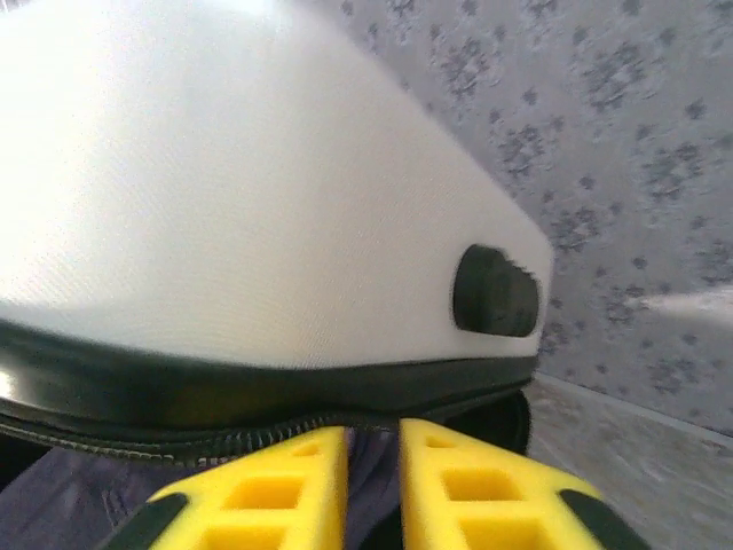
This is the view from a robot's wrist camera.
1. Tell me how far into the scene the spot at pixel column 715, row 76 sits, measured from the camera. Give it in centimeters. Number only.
30.3
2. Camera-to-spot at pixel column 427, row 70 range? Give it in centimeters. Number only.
40.0
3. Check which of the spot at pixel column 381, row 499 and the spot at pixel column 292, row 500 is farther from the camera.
spot at pixel column 381, row 499
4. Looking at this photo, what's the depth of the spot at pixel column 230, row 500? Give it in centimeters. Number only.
6.5
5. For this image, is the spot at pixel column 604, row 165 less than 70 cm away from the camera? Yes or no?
yes
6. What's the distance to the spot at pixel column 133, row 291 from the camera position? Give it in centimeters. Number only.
7.9
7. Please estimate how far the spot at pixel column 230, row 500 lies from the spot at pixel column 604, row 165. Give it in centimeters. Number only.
38.9
